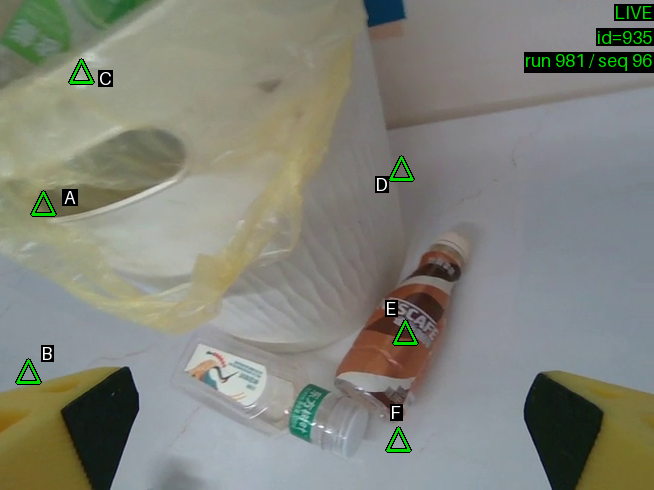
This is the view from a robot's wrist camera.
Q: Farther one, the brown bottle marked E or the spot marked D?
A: the spot marked D
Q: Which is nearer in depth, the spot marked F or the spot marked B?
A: the spot marked F
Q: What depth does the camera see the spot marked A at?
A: 15.8 cm
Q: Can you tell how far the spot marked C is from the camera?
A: 12.4 cm
